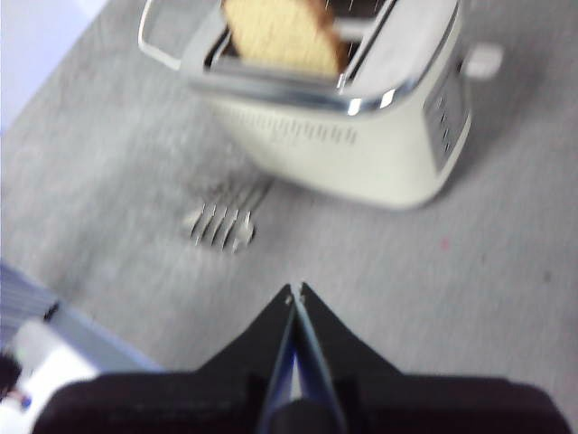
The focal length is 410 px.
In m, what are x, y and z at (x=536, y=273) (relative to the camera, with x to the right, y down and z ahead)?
(0.213, 0.051, 0.362)

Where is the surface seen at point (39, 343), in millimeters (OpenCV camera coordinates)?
(-359, 178, 570)

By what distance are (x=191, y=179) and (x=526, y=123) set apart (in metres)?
0.428

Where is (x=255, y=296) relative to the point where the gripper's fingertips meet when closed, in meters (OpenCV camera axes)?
(-0.048, 0.063, 0.343)

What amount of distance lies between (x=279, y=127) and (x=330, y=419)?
316 millimetres

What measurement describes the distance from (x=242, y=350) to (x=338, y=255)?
1.197 ft

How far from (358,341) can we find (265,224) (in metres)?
0.416

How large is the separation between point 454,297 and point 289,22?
0.924ft

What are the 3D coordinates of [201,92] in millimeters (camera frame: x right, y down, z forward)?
(-90, -117, 388)

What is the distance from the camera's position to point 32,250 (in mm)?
670

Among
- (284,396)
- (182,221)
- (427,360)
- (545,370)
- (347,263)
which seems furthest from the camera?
(182,221)

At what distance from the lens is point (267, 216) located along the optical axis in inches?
20.06

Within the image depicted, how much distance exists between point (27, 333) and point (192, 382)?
66.5 cm

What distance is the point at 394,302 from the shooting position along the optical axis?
40.1 centimetres

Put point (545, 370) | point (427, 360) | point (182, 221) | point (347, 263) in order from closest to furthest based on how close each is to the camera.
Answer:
point (545, 370) < point (427, 360) < point (347, 263) < point (182, 221)

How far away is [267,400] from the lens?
0.251 feet

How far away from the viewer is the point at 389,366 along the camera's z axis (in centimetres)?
8.1

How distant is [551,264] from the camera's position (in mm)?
361

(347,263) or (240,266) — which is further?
(240,266)

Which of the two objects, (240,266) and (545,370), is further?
(240,266)

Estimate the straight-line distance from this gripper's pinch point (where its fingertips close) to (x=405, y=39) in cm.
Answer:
25.0

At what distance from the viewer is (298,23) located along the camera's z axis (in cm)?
31.8

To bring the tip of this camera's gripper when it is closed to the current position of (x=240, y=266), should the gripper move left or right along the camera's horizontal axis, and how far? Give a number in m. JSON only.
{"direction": "left", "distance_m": 0.068}

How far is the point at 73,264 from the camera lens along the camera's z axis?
24.19 inches

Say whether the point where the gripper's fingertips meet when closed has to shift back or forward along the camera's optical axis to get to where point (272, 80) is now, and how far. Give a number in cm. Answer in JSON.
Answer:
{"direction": "forward", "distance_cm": 21.5}

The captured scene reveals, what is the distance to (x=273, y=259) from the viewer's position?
0.478 meters
